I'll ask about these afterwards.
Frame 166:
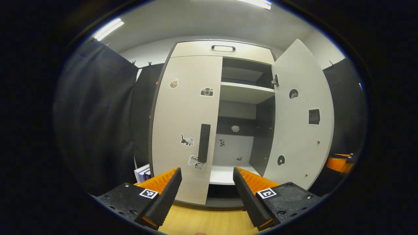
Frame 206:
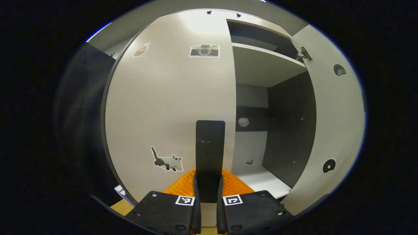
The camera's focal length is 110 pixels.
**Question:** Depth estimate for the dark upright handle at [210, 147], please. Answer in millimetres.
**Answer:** 118 mm

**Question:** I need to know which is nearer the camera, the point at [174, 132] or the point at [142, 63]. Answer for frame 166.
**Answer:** the point at [174, 132]

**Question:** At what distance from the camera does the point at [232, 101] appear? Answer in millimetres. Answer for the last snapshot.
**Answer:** 150 mm

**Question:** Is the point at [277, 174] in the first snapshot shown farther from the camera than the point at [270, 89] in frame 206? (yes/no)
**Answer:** no

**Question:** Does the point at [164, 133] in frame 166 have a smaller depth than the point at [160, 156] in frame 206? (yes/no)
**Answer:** no

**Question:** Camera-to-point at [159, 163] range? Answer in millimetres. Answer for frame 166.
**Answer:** 374 mm

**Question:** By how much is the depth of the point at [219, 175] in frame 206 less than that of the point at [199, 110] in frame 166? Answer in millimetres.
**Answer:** 260 mm

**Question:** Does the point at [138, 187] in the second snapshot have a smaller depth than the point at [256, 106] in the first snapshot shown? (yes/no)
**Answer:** yes

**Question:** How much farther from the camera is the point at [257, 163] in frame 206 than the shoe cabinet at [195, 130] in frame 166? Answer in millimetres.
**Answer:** 73 mm

